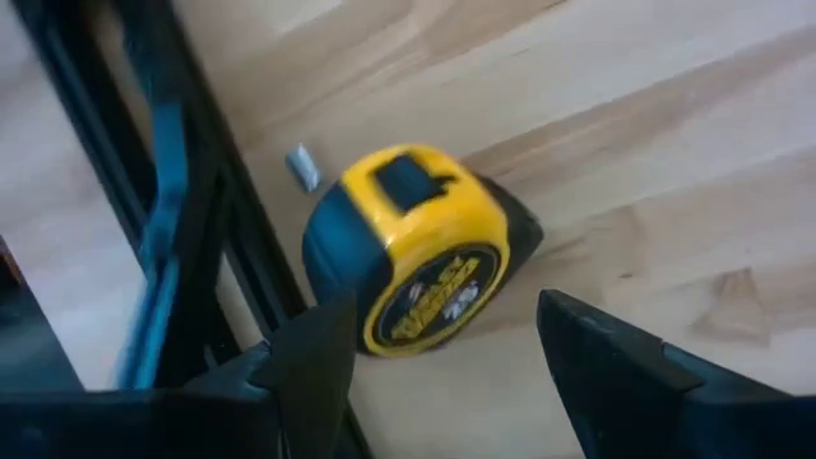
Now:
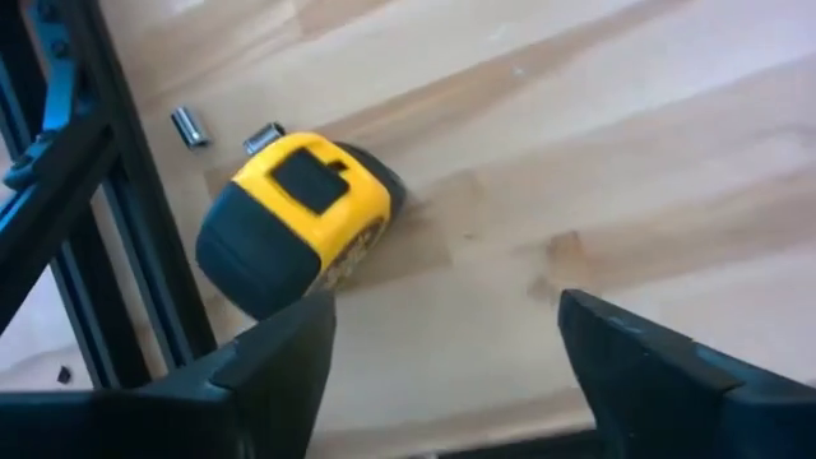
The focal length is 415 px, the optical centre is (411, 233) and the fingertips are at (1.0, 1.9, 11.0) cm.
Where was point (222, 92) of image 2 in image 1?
[339, 124]
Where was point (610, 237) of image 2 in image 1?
[789, 274]
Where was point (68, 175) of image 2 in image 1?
[198, 246]
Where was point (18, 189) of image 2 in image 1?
[157, 270]
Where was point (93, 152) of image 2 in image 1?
[211, 213]
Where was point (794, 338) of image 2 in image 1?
out of view
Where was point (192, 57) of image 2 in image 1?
[301, 85]
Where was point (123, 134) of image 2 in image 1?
[232, 185]
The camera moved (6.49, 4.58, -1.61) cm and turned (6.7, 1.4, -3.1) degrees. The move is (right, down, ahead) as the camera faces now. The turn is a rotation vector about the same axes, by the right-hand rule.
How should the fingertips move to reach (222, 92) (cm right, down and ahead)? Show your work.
Same point in image 1: (339, 124)
Lens distortion: small
With the camera's turn undone = (339, 124) rotated by (-6.7, -1.4, 3.1) degrees = (335, 170)
Disparity in x = 335 - 222 = 113 px
Pixels from centre = 335 - 411 = -76 px
Depth = (focal length × move right - pixels from centre × move ahead) / disparity = (415 × 6.49 - (-76) × (-1.61)) / 113 = (2693.35 - 122.36) / 113 = 2570.99 / 113 = 22.8 cm
Right of the camera ≈ -10.5 cm
Down from the camera ≈ -7.8 cm
From the fingertips = (right, down, depth) - fingertips = (-10.5, -7.8, 22.8) - (1.0, 1.9, 11.0) = (-11.5, -9.7, 11.8) cm
Would closing now pinch that exact spot? no
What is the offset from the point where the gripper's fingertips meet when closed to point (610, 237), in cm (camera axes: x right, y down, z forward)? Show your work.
Same point in image 1: (789, 274)
Lens distortion: small
With the camera's turn undone = (789, 274) rotated by (-6.7, -1.4, 3.1) degrees = (775, 343)
Disparity in x = 775 - 610 = 165 px
Pixels from centre = 775 - 411 = 364 px
Depth = (focal length × move right - pixels from centre × move ahead) / disparity = (415 × 6.49 - 364 × (-1.61)) / 165 = (2693.35 - (-586.04)) / 165 = 3279.39 / 165 = 19.9 cm
Right of the camera = (x - centre x) × depth / focal length = (610 - 411) × 19.9 / 415 = 9.5 cm
Down from the camera = (y - centre y) × depth / focal length = (237 - 233) × 19.9 / 415 = 0.2 cm
From the fingertips = (right, down, depth) - fingertips = (9.5, 0.2, 19.9) - (1.0, 1.9, 11.0) = (8.5, -1.7, 8.9) cm
Would closing now pinch that exact spot? no
